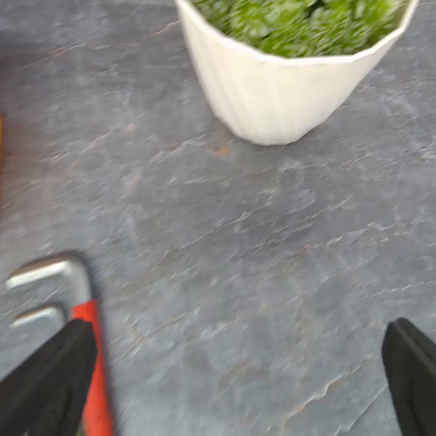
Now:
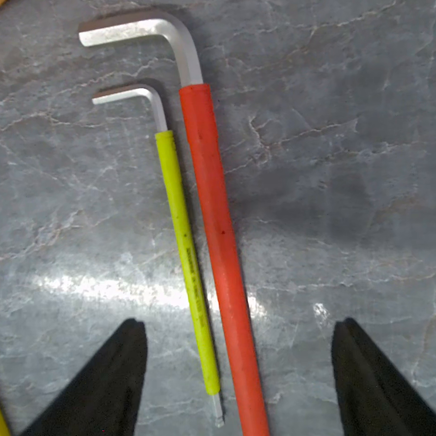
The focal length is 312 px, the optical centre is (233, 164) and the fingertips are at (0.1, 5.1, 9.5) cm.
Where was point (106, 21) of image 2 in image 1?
[30, 267]
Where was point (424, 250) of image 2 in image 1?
[259, 406]
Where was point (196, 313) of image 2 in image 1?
out of view
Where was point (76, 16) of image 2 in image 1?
[10, 265]
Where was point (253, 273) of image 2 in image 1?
out of view
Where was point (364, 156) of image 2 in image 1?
[206, 335]
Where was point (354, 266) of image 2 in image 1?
[209, 432]
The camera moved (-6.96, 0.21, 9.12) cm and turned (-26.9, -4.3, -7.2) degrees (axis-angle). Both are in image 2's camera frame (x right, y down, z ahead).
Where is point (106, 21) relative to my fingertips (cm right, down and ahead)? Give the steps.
In image 1: (30, 267)
Lens distortion: small, but non-square pixels can throw off triangulation
Depth ≈ 13.4 cm
Right of the camera ≈ -5.5 cm
Down from the camera ≈ -5.8 cm
From the fingertips = (right, down, depth) - fingertips = (-5.5, -5.8, 13.4) - (0.1, 5.1, 9.5) = (-5.6, -10.9, 3.9) cm
Would the fingertips close on that exact spot? no
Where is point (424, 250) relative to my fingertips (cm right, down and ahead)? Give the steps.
In image 1: (259, 406)
Lens distortion: small
Corrected for the turn = (259, 406) rotated by (26.9, 4.3, 7.2) degrees = (259, 227)
Shift in x = 259 - 424 = -165 px
Pixels from centre = 259 - 233 = 26 px
Depth = (focal length × move right - pixels from centre × move ahead) / shift = (312 × (-6.96) - 26 × 9.12) / (-165) = (-2171.52 - 237.12) / (-165) = -2408.64 / (-165) = 14.6 cm
Right of the camera ≈ 8.9 cm
Down from the camera ≈ 3.8 cm
From the fingertips = (right, down, depth) - fingertips = (8.9, 3.8, 14.6) - (0.1, 5.1, 9.5) = (8.8, -1.3, 5.1) cm
Would the fingertips close on that exact spot? no
